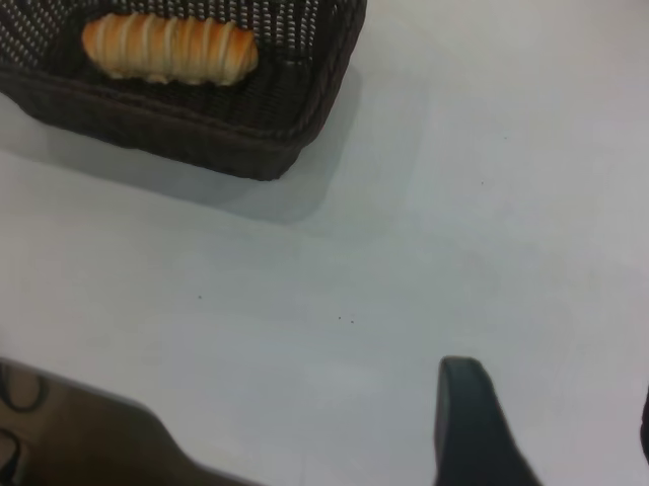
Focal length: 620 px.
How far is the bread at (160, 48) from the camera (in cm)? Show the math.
True span ≈ 13.9 cm
Opposite edges: (84, 43), (258, 55)
Span in pixels = √((258 − 84)² + (55 − 43)²) = 174 px
Distance = focal length × true span ÷ span in pixels = 620 × 13.9 ÷ 174 = 49.5 cm
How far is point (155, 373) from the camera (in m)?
0.434
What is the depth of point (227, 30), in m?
0.501
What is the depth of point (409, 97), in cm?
57.8
